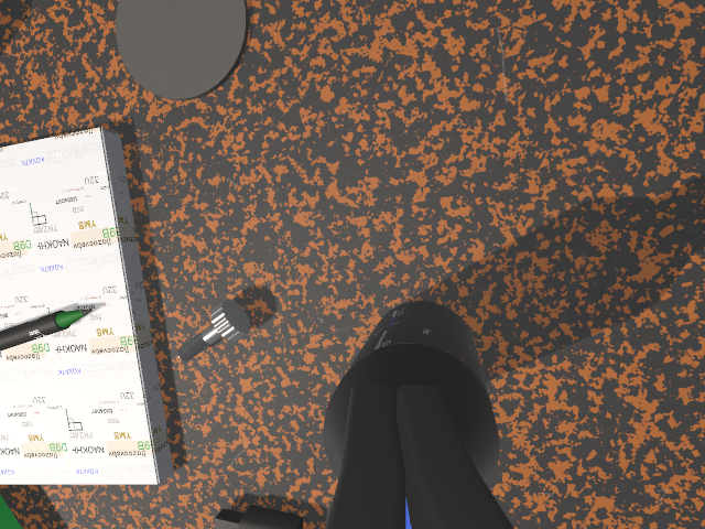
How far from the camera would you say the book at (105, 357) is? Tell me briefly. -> 278 mm, roughly.
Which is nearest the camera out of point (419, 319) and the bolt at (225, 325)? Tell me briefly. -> Point (419, 319), it seems.
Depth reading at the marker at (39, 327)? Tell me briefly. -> Approximately 271 mm.
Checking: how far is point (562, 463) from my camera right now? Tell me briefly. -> The depth is 242 mm.
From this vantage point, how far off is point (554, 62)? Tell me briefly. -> The camera is 224 mm from point (554, 62).
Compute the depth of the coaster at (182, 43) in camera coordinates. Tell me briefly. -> Its depth is about 260 mm.
